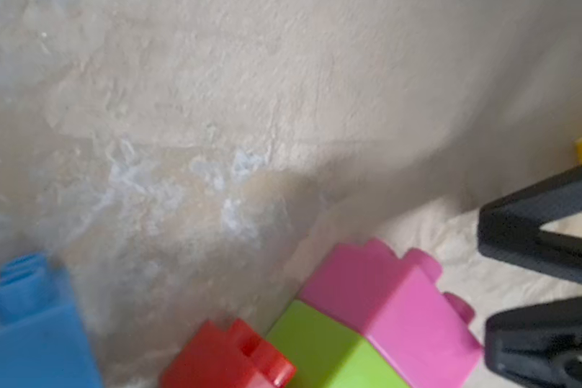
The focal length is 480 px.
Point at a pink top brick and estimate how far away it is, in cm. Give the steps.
Position in the image: (374, 288)
Endpoints: (333, 250), (472, 368)
Span in pixels = √((472 - 333)² + (368 - 250)²) = 182 px
Real span ≈ 4.2 cm
Depth = focal length × real span / span in pixels = 480 × 4.2 / 182 = 11.1 cm
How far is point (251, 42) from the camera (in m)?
0.107
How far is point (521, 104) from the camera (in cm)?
13.8
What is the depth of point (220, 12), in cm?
10.4
